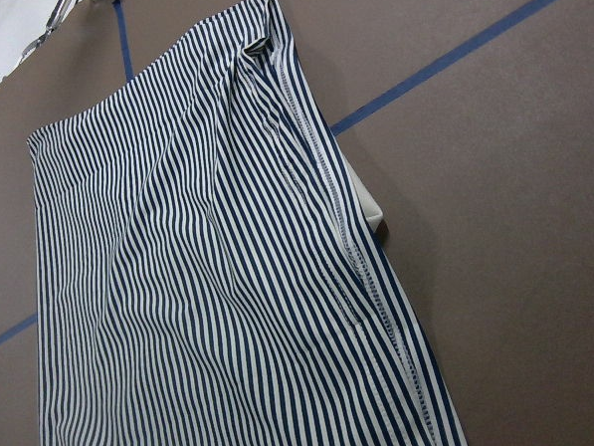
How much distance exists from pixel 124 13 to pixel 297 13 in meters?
0.262

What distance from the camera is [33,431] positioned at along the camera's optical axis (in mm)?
405

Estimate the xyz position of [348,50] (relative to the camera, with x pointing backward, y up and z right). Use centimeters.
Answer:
(-36.1, 13.6, 4.1)

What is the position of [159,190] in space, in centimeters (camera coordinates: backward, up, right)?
(-41.7, 2.9, -12.5)

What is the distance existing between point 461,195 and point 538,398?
11.8 cm

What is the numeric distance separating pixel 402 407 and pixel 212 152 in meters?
0.251

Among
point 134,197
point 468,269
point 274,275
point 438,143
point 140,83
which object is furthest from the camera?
point 140,83

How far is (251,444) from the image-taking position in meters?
0.291

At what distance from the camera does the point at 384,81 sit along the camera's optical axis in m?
0.335

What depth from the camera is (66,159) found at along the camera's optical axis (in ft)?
1.646

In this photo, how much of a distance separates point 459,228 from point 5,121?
61.9cm

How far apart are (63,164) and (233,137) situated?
0.236 meters

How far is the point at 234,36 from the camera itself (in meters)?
0.427

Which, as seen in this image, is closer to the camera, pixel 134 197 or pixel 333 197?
pixel 333 197

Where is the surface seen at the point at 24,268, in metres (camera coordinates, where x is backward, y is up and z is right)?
(-0.490, -0.048, -0.291)

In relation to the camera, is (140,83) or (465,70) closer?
(465,70)

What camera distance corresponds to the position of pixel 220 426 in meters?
0.310

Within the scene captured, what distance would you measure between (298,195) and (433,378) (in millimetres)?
151

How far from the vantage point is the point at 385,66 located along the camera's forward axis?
33.8 cm

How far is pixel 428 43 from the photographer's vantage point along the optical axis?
32.6cm

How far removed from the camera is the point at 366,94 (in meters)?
0.340

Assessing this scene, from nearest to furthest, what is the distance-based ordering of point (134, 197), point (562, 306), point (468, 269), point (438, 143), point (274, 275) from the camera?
point (562, 306) < point (468, 269) < point (438, 143) < point (274, 275) < point (134, 197)

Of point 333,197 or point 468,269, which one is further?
point 333,197
